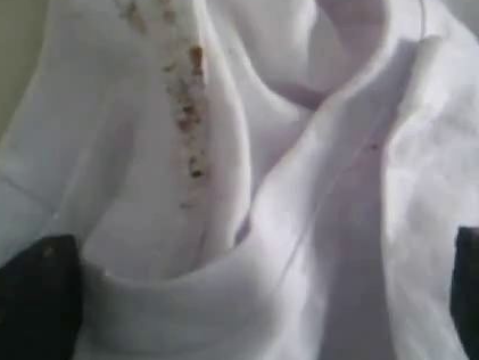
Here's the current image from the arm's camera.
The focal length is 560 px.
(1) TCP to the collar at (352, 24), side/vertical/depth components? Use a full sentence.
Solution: The hand-frame displacement from the fingertips to the collar at (352, 24) is 2.3 centimeters right, 4.4 centimeters up and 4.8 centimeters forward.
